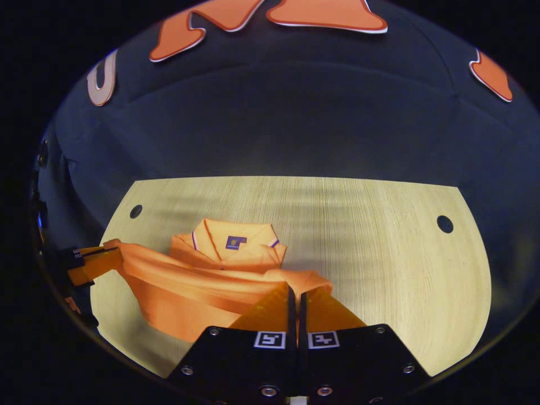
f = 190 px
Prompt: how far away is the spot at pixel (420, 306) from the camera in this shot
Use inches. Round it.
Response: 7 inches

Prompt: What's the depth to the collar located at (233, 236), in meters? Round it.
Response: 0.35 meters

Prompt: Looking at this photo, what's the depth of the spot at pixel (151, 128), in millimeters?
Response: 327 millimeters

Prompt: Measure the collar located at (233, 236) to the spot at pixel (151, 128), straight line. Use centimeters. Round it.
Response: 35 centimeters

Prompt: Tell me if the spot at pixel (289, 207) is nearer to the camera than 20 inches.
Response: yes

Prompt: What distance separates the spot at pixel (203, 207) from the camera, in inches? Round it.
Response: 16 inches

